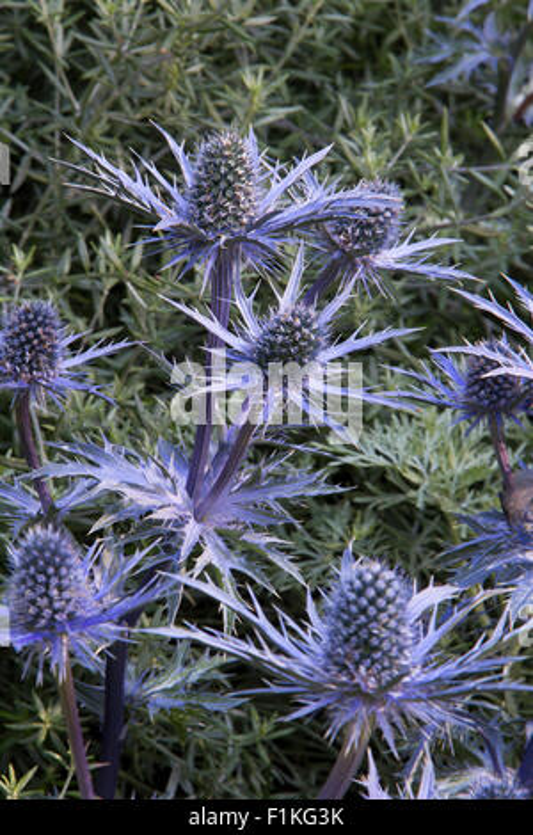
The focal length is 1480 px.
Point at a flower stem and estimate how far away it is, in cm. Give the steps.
Pixel: (212, 343)
Edges: (194, 496), (226, 254)
Span in pixels = √((226 - 194)² + (496 - 254)²) = 244 px
Real span ≈ 7.4 cm
Depth = focal length × real span / span in pixels = 1480 × 7.4 / 244 = 44.9 cm
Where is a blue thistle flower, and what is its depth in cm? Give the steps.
Pixel: (224, 201)
Edges: (86, 187), (391, 201)
Span in pixels = √((391 - 86)² + (201 - 187)²) = 305 px
Real span ≈ 9.1 cm
Depth = focal length × real span / span in pixels = 1480 × 9.1 / 305 = 44.2 cm
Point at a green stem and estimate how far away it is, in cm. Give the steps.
Pixel: (75, 725)
Edges: (64, 638), (87, 798)
Span in pixels = √((87 - 64)² + (798 - 638)²) = 162 px
Real span ≈ 4.2 cm
Depth = focal length × real span / span in pixels = 1480 × 4.2 / 162 = 38.4 cm
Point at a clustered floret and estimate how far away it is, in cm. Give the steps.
Pixel: (370, 626)
Edges: (368, 560), (370, 686)
Span in pixels = √((370 - 368)² + (686 - 560)²) = 126 px
Real span ≈ 3.3 cm
Depth = focal length × real span / span in pixels = 1480 × 3.3 / 126 = 38.8 cm
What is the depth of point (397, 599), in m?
0.395
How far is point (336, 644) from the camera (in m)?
0.395
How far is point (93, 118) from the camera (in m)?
0.580
